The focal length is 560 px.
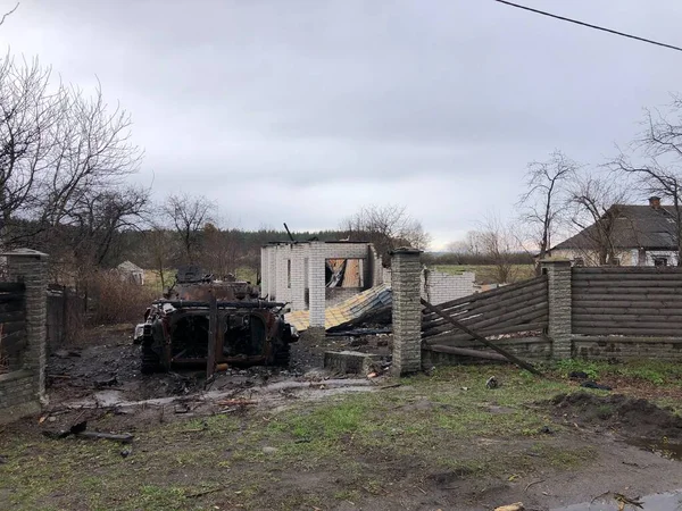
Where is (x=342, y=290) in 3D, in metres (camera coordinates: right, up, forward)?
(0.07, -1.37, 22.06)

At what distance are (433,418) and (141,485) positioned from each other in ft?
10.9

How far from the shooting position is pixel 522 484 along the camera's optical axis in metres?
4.54

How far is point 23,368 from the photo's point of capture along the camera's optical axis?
724 centimetres

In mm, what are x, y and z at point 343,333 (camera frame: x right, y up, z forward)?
(84, -2298, 16516)

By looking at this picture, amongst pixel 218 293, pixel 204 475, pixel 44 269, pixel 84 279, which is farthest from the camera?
pixel 84 279

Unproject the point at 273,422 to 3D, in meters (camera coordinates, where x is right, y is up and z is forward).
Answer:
(-0.76, -1.89, 6.31)

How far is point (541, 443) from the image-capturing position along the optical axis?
549cm

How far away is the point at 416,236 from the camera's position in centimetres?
3491

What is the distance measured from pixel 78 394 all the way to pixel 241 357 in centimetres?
294

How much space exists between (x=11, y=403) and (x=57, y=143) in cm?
964

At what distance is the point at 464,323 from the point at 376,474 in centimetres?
537

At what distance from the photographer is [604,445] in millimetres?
5539

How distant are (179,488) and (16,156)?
972cm

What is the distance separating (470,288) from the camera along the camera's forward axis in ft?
67.1

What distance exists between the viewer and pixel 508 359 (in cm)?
940

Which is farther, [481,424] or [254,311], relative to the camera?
[254,311]

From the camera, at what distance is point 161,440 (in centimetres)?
571

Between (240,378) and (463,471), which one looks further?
(240,378)

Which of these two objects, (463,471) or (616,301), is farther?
(616,301)

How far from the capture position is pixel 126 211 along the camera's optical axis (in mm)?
24906

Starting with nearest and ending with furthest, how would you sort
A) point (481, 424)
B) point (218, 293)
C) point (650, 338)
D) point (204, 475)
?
1. point (204, 475)
2. point (481, 424)
3. point (650, 338)
4. point (218, 293)

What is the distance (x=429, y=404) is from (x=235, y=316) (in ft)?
16.0
